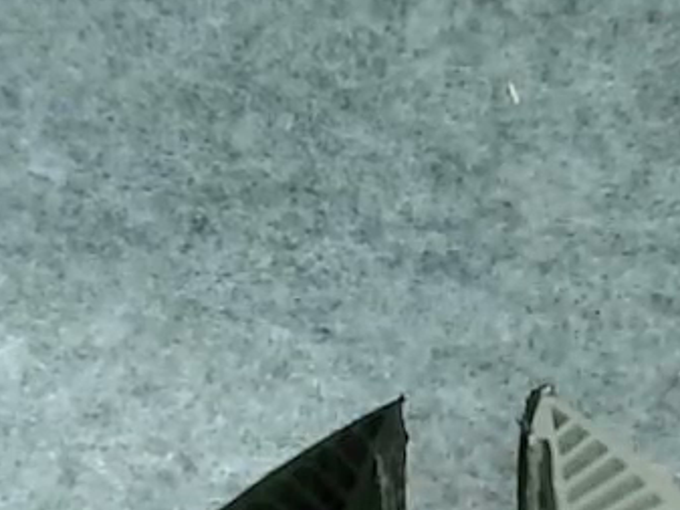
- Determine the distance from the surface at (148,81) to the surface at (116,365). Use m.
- 0.042 m
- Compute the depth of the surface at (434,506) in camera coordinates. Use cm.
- 13.7 cm
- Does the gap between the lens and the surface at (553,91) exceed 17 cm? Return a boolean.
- false
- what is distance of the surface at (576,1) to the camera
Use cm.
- 11.9 cm
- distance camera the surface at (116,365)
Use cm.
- 13.8 cm
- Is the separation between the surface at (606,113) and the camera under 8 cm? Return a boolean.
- false
